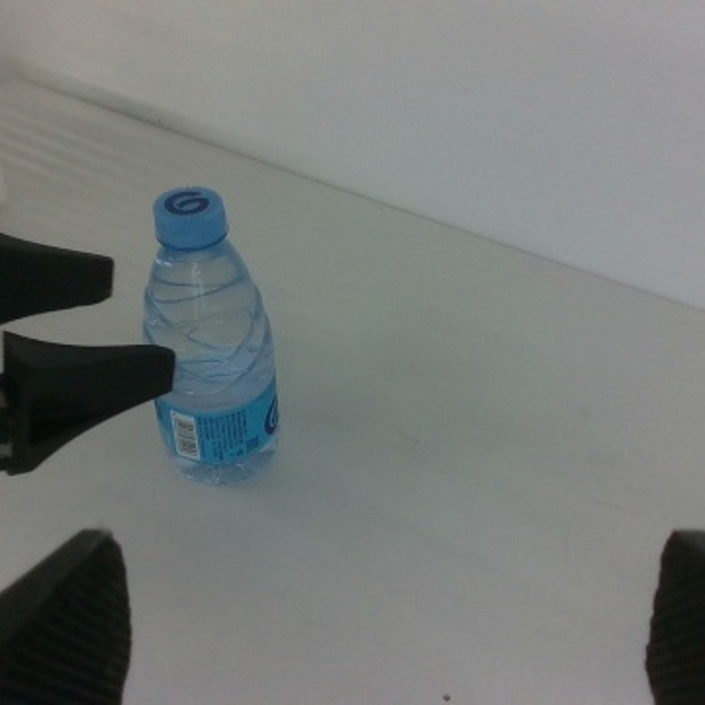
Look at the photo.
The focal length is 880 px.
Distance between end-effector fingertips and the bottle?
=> 30.9cm
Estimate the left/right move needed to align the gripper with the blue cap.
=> left 7.9cm
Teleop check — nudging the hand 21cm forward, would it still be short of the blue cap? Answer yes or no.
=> yes
